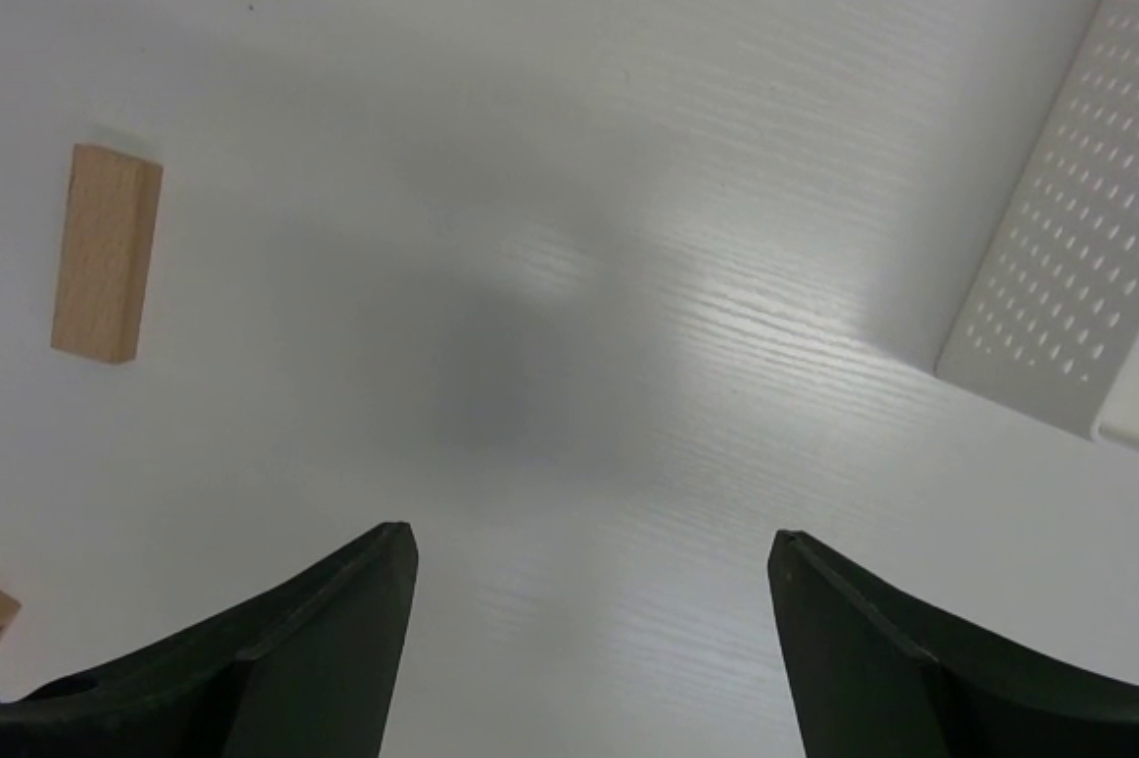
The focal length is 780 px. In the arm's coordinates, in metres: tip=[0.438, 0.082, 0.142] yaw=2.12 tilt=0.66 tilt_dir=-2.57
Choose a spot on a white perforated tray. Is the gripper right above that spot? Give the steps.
White perforated tray: at (1084, 326)
Going straight down, the gripper lands at: (593, 415)
Gap right in the picture ≈ 0.138 m
Gap up in the picture ≈ 0.038 m
Picture right, in the arm's axes = (cos(yaw), sin(yaw)) = (cos(2.12), sin(2.12)) = (-0.522, 0.853)
Picture up, in the arm's axes = (-sin(yaw), cos(yaw)) = (-0.853, -0.522)
Move = gap right × picture right + gap up × picture up = 0.138 × (-0.522, 0.853) + 0.038 × (-0.853, -0.522) = (-0.104, 0.098) m
New position = tip + move = (0.438, 0.082) + (-0.104, 0.098) = (0.334, 0.180) m
Distance to move = √((-0.104)² + 0.098²) = 0.143 m
Lined up (within 0.02 m)? 0.143 ≥ 0.02, so no
